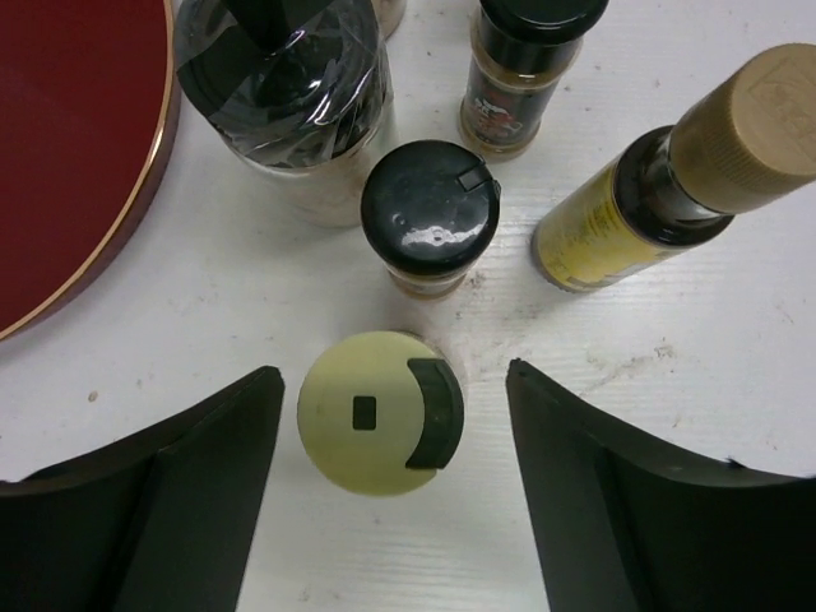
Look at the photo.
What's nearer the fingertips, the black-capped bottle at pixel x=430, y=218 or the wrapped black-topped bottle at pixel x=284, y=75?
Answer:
black-capped bottle
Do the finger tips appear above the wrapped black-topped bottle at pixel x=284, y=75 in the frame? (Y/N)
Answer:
N
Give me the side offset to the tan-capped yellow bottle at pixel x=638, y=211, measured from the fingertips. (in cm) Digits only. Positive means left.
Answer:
-7.0
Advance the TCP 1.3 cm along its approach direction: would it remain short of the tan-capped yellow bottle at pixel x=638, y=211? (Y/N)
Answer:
Y
